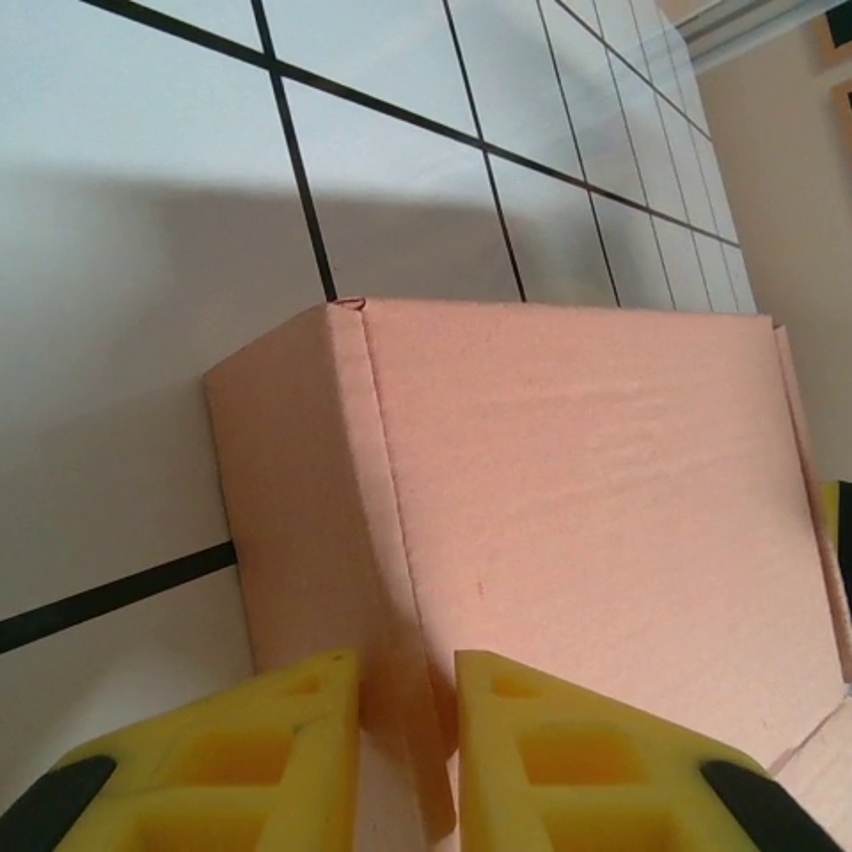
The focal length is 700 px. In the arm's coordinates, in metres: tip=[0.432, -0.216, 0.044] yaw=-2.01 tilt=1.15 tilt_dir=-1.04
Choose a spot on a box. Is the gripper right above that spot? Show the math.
Box: at (561, 489)
Where the gripper would land: (404, 685)
Error right in the image ≈ 0.027 m
Error up in the image ≈ 0.032 m
Image right, in the arm's axes = (cos(yaw), sin(yaw)) = (cos(-2.01), sin(-2.01)) = (-0.425, -0.905)
Image up, in the arm's axes = (-sin(yaw), cos(yaw)) = (0.905, -0.425)
Move = error right * image right + error up * image up = 0.027 * (-0.425, -0.905) + 0.032 * (0.905, -0.425) = (0.017, -0.038) m
Target = tip + move = (0.432, -0.216) + (0.017, -0.038) = (0.449, -0.254) m
Distance to move = sqrt(0.017^2 + (-0.038)^2) = 0.042 m
Lined up (within 0.02 m)? 0.042 >= 0.02, so no
